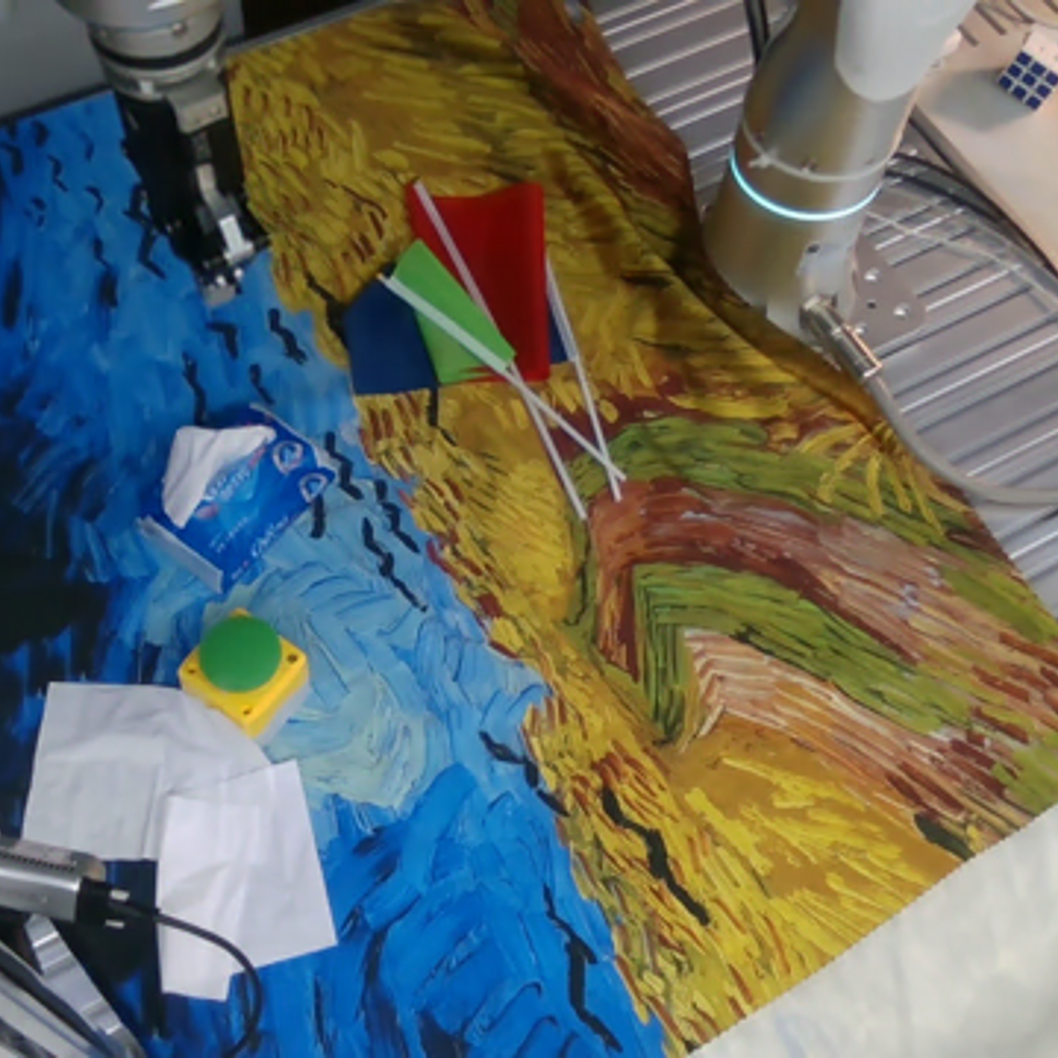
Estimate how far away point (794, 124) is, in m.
1.01
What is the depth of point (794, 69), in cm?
98.2
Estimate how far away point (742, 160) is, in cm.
108.9
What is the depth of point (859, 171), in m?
1.04
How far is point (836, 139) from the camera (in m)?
1.01
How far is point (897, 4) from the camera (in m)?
0.88
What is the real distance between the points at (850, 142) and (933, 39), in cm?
9.6
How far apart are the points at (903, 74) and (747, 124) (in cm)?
13.6
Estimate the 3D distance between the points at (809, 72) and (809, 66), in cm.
0.4
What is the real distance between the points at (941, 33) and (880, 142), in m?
0.10
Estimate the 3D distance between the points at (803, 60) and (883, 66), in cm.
5.8
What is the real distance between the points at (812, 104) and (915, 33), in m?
0.09
